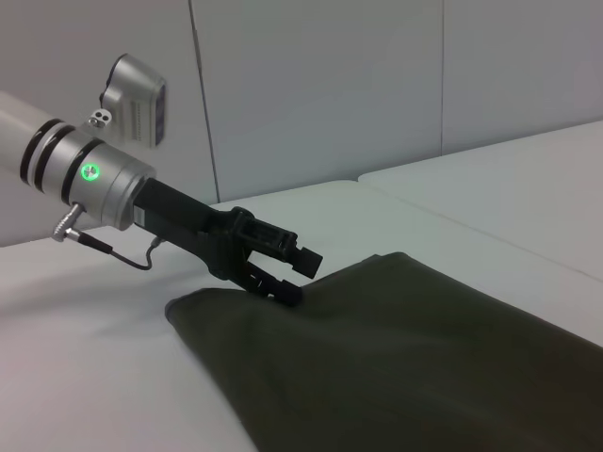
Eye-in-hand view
Which of the spot at pixel <530, 408> and the spot at pixel <262, 180> is at the greater distance from the camera? Tell me briefly.
Answer: the spot at pixel <262, 180>
Measure how far the spot at pixel <435, 306> and the spot at pixel <172, 210> are from each other. Tell me briefly.
Answer: Around 22.7 centimetres, point to point.
depth of the spot at pixel <550, 258>
Answer in a sentence.
Answer: It's about 54.1 centimetres away.
what is distance between the spot at pixel <578, 81> and the spot at pixel <530, 408>
Tell me briefly.
Answer: Roughly 86.0 centimetres.
how far between the spot at pixel <581, 386> and the spot at pixel <550, 258>
Tell me briefly.
Answer: About 20.6 centimetres.
Which is closer: the spot at pixel <172, 210>, the spot at pixel <581, 386>? Tell me briefly.
Answer: The spot at pixel <581, 386>, it seems.
Next: depth of the spot at pixel <578, 81> minus depth of the spot at pixel <435, 306>. Answer in a sentence.
Answer: The gap is 57.3 centimetres.
